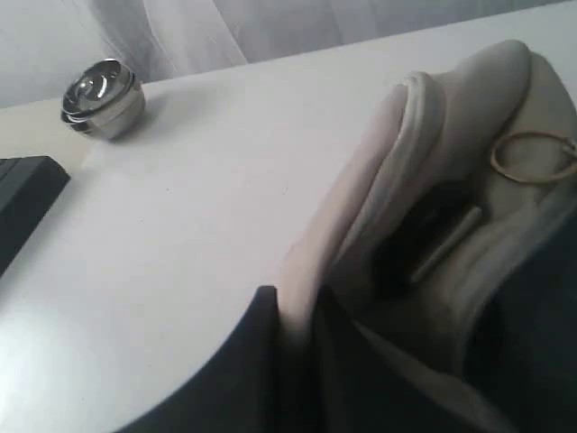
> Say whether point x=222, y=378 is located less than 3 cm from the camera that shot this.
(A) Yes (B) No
(B) No
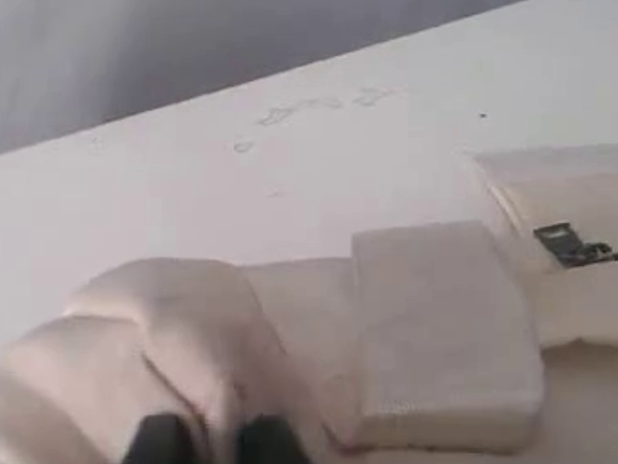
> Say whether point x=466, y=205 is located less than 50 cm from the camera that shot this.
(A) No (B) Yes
(B) Yes
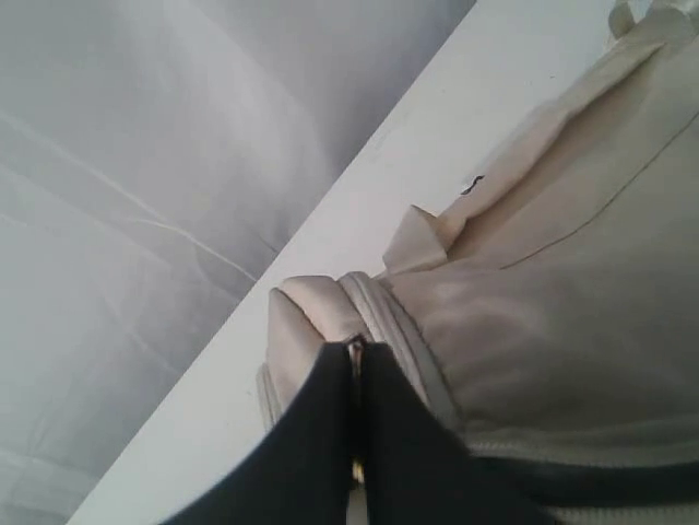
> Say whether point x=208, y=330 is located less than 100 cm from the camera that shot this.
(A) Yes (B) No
(A) Yes
